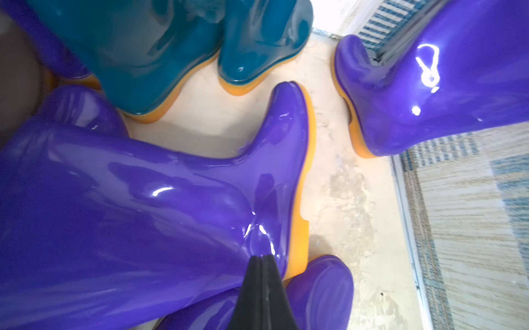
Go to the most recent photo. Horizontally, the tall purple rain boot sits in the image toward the right.
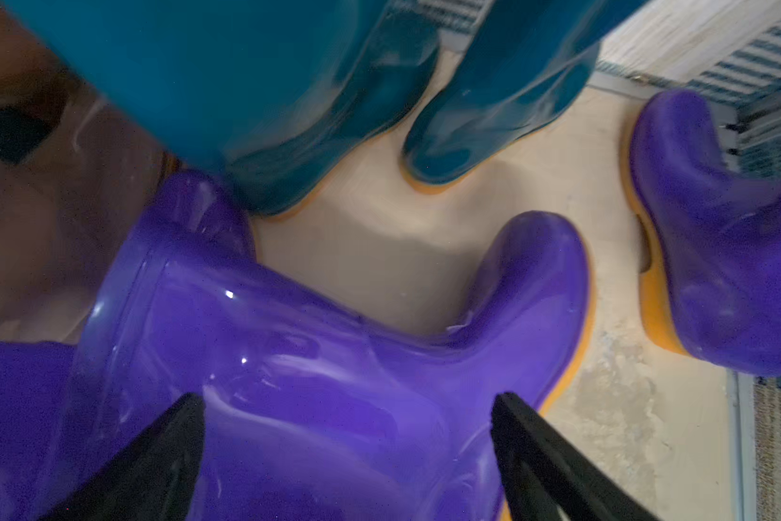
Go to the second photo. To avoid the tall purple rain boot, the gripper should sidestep left.
